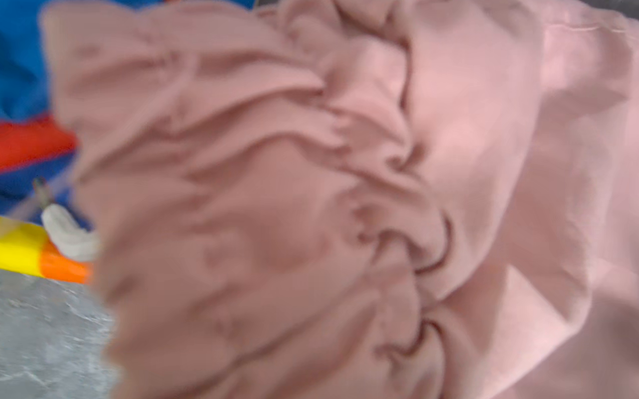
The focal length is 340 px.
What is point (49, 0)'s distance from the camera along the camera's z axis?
0.108 m

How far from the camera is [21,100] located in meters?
0.104

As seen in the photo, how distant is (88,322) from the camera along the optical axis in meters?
0.174

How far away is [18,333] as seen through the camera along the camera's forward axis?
0.541 feet

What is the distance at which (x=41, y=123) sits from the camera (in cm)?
11.6

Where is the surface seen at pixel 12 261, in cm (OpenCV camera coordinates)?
(-12.6, 2.4, 12.7)

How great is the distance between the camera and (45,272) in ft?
0.430

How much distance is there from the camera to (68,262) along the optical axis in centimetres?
13.1

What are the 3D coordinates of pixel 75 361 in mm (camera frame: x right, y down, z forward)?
(-139, 86, 174)

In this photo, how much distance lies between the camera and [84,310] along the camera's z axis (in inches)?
6.82

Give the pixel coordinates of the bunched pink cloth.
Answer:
(331, 249)
